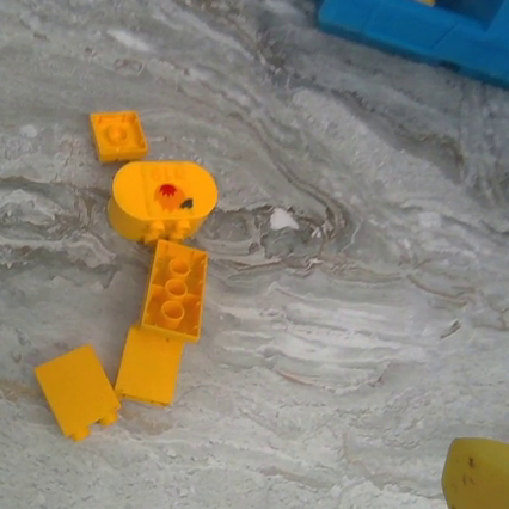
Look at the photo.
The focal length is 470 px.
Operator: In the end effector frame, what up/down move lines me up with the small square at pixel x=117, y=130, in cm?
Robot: 3.2 cm up
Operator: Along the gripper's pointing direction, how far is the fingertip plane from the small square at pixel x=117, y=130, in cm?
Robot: 25.3 cm
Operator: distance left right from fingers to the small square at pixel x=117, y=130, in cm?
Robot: 6.1 cm to the left
